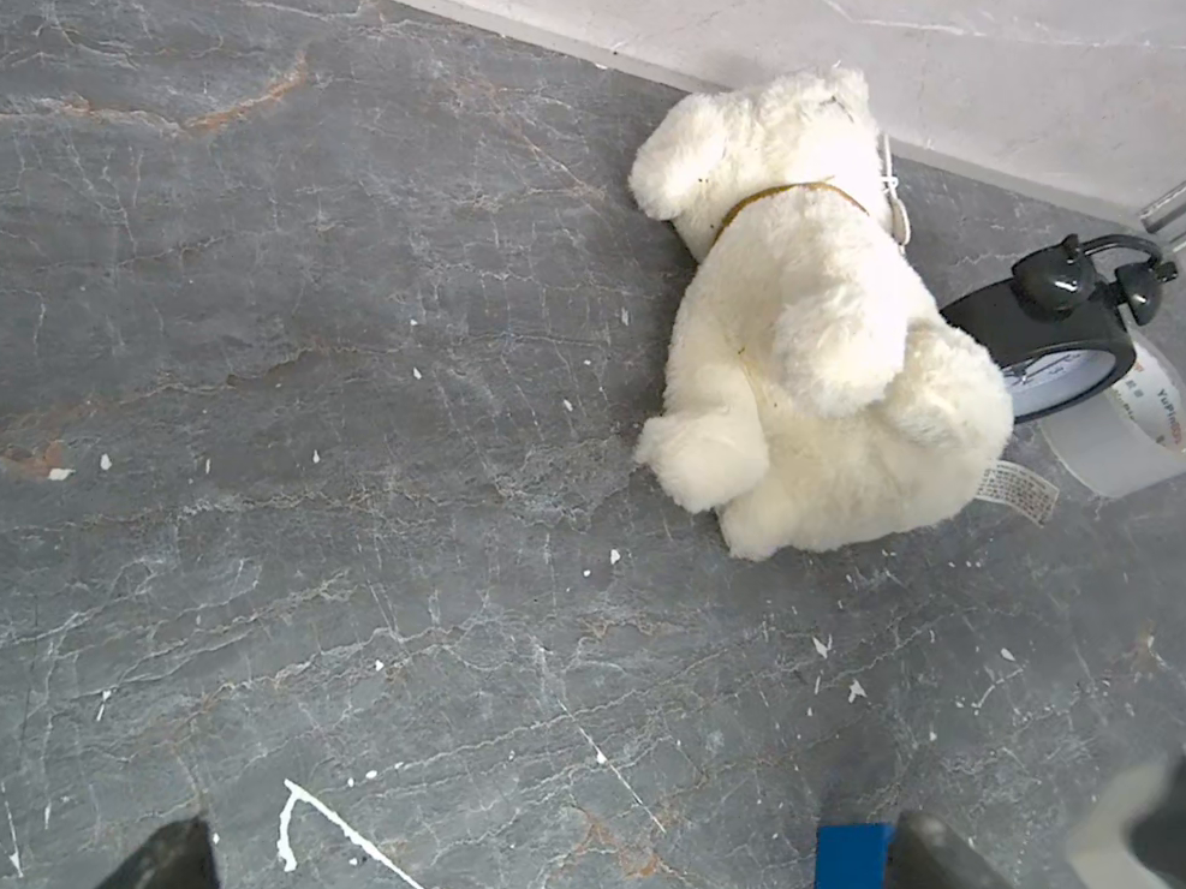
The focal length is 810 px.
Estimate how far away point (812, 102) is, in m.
0.39
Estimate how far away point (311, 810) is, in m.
0.27
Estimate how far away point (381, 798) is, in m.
0.28
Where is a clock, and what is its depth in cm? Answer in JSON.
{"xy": [1065, 361], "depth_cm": 42.6}
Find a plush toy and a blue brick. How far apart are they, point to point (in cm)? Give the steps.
Plush toy: pixel (806, 324), depth ≈ 29.7 cm
Blue brick: pixel (848, 877), depth ≈ 32.4 cm
Offset in the image plane ≈ 20.7 cm
Depth offset = 32.4 − 29.7 = 2.7 cm
Total distance = √(offset in the image plane² + depth offset²) = √(20.7² + 2.7²) = 20.9 cm
